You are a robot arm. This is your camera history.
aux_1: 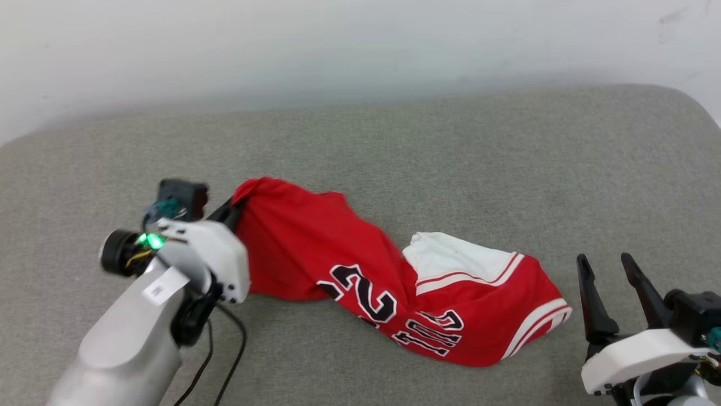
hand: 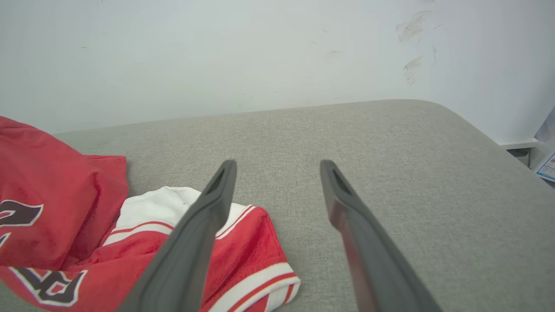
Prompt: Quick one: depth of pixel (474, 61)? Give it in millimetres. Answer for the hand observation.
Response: 528

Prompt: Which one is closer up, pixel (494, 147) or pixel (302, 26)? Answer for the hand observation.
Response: pixel (494, 147)

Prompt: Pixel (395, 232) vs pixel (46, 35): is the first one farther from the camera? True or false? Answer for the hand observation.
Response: false

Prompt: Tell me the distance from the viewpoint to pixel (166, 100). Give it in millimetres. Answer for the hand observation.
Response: 607

